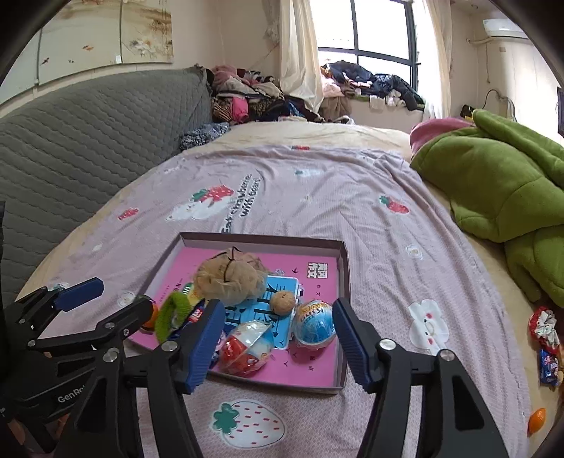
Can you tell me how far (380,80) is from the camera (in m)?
1.84

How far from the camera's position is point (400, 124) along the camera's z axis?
80.45 inches

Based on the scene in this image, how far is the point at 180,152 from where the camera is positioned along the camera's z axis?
1105mm

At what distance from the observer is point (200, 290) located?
0.835 feet

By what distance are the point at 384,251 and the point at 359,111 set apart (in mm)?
2475

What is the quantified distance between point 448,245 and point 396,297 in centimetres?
17.9

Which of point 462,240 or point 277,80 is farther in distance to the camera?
point 277,80

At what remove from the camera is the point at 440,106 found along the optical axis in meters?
1.53

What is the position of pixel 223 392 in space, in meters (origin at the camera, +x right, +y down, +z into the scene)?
(-0.063, 0.163, 0.197)

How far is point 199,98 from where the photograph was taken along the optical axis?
3.939 ft

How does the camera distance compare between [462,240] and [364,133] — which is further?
[364,133]

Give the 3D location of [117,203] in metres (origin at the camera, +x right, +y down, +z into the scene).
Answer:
(-0.548, -0.145, 0.570)

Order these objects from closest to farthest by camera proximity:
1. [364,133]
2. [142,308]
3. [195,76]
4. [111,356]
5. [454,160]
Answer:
[111,356] → [142,308] → [454,160] → [364,133] → [195,76]

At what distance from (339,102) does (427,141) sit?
2.01 metres

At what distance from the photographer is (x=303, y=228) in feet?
1.34

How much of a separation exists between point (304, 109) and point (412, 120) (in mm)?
1427

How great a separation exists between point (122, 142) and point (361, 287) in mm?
1060

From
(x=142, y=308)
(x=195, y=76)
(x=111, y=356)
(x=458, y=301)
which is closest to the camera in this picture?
(x=111, y=356)

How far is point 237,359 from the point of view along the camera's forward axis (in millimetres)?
191

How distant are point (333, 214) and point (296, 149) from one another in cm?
40.7

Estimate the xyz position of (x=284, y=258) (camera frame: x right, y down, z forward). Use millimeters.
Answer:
(7, 19, 351)

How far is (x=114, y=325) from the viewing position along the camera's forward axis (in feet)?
0.32
